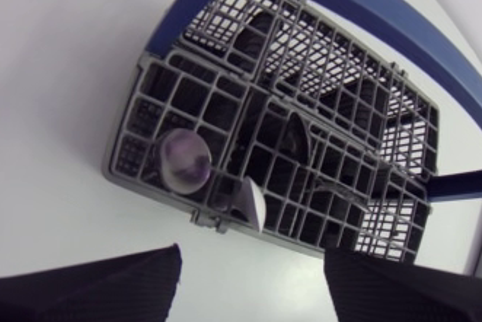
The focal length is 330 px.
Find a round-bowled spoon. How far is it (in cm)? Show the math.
Location: (188, 159)
Edge pixels: (184, 128), (184, 194)
Size in the image = 194 − 128 = 66 px
Actual size ≈ 2.9 cm
Distance from the camera = focal length × actual size ÷ size in the image = 330 × 2.9 ÷ 66 = 14.5 cm
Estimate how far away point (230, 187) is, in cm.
16.8
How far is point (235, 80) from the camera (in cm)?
16.9
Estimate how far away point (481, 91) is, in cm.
10.8
